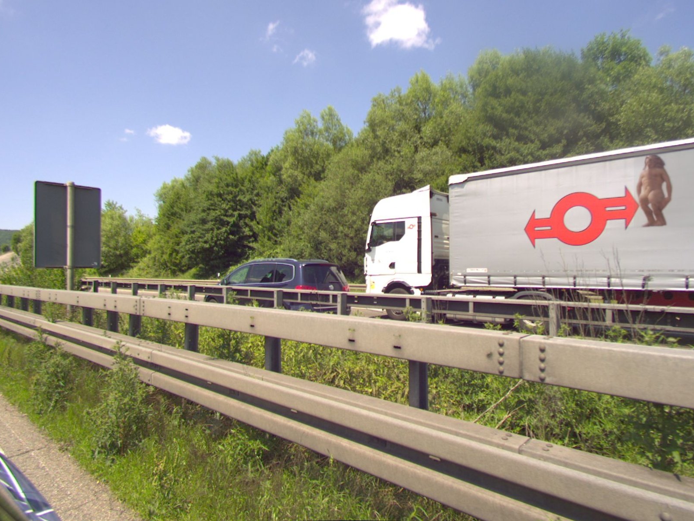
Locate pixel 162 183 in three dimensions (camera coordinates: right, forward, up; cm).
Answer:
(-2905, 6858, 1176)

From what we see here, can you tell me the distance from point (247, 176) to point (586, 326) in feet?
139

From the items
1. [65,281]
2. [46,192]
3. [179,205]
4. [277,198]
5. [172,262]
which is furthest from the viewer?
[179,205]

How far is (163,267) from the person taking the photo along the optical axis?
51112 mm

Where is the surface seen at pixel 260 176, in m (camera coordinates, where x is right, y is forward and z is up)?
(-9.62, 47.97, 9.03)

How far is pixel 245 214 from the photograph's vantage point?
1656 inches

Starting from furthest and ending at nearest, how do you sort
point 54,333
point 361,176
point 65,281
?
point 361,176
point 65,281
point 54,333

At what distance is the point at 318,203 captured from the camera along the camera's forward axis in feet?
105

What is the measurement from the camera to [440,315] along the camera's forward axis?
15.0 ft

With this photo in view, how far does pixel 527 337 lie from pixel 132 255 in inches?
2403

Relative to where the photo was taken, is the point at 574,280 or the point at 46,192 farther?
the point at 46,192

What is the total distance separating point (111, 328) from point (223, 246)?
114ft

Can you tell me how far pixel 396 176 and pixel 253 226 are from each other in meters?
17.3

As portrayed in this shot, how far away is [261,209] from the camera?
136 feet

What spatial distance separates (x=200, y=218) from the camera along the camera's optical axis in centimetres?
4258

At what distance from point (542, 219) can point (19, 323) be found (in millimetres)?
10611

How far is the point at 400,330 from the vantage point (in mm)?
10668

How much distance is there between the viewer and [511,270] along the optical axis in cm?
1275

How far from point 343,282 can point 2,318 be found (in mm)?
6546

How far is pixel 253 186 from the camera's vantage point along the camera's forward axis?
43.8 metres

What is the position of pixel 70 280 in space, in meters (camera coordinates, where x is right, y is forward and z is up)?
(-8.27, 13.05, -0.58)

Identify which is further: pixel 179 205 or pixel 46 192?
pixel 179 205

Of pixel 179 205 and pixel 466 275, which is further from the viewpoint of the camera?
pixel 179 205
